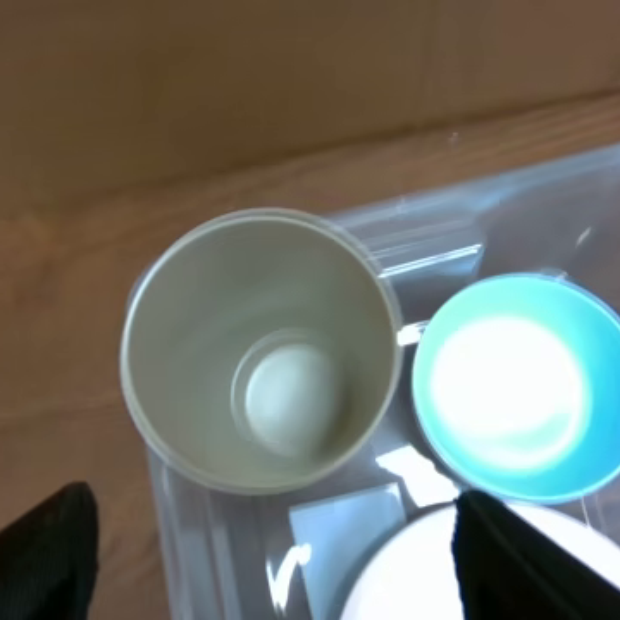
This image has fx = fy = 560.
Depth-wise, along the approach, the separate blue cup located at <529, 364> lies in front of the fingers by 8.6 inches.
The container located at <613, 216> is located 10.5 inches from the end effector's fingertips.
Taken left-right from the claw, the separate blue cup located at <529, 364> is located 5.9 inches right.
